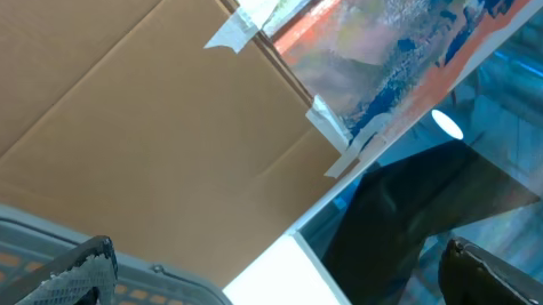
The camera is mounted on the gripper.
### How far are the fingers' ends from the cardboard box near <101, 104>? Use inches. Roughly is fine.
18

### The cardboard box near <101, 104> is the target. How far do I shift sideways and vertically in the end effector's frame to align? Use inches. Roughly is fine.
left 9 and down 4

